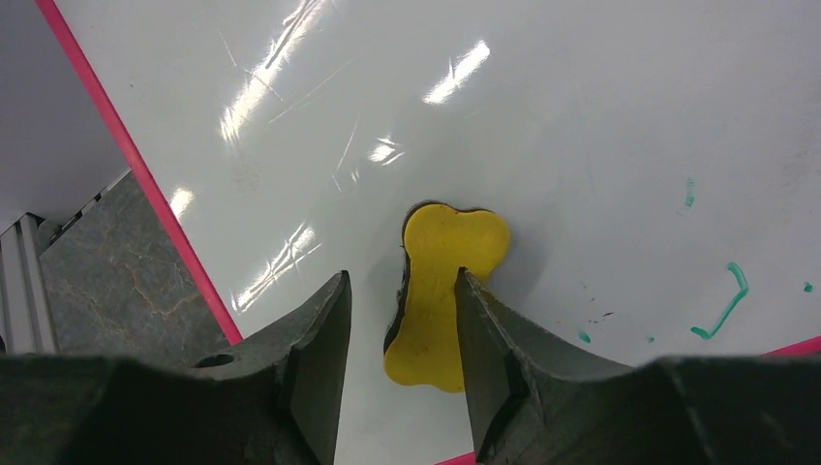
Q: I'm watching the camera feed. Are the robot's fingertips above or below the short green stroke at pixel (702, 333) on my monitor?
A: Above
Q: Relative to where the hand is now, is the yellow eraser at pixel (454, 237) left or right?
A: Right
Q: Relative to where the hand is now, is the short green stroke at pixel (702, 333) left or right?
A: Right
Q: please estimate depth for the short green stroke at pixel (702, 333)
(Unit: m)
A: ~0.172 meters
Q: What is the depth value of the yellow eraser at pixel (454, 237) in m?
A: ~0.152 meters
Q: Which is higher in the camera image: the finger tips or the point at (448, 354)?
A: The finger tips
